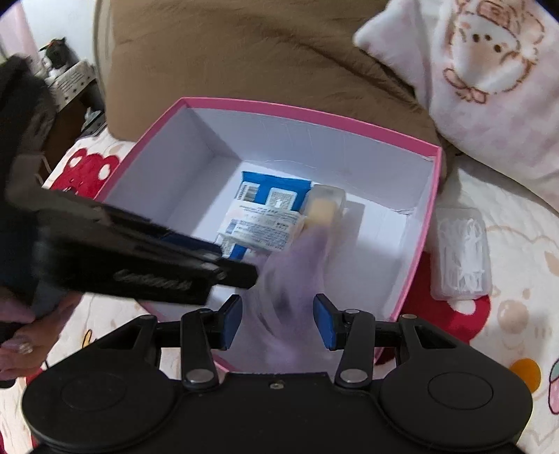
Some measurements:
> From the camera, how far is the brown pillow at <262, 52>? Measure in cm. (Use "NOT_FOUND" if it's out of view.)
22.8
